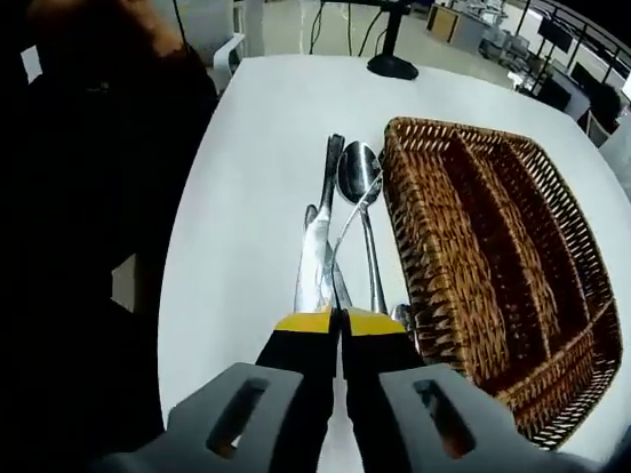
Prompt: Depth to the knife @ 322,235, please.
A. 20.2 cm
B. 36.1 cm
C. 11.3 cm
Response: A.

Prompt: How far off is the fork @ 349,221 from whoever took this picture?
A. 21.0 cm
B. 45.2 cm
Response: A.

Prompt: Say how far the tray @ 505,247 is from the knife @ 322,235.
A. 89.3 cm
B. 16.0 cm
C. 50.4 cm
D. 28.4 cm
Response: B.

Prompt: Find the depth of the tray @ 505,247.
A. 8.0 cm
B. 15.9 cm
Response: B.

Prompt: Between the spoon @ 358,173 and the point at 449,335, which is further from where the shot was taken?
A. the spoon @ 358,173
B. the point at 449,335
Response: A.

